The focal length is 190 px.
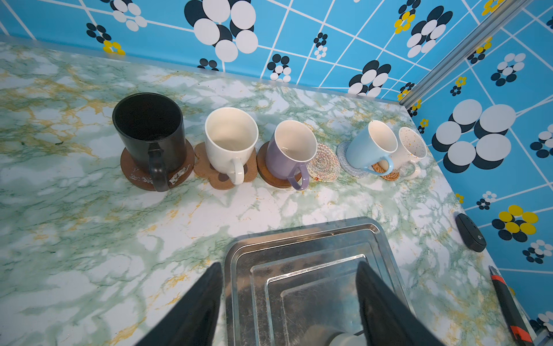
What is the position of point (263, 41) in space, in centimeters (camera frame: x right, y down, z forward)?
(-5.8, -29.0, 49.5)

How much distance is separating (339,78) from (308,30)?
0.207 metres

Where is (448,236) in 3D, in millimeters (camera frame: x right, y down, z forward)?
(443, 191, 526)

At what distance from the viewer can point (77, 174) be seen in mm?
297

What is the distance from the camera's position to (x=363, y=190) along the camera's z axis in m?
0.494

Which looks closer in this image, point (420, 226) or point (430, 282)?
point (430, 282)

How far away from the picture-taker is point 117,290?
0.258 meters

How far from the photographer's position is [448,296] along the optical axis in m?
0.437

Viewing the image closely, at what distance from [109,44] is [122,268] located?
441 millimetres

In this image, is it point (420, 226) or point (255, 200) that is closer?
point (255, 200)

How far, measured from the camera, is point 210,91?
464 millimetres

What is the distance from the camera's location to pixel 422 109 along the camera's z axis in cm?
78.0

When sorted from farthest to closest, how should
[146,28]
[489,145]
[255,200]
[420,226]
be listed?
1. [489,145]
2. [420,226]
3. [146,28]
4. [255,200]

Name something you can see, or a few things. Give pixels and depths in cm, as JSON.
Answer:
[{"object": "orange-black pen", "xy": [509, 308], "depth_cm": 45.8}]

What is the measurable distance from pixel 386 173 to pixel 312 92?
32.1 centimetres

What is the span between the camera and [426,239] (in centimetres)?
49.2

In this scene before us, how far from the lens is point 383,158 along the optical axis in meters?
0.432
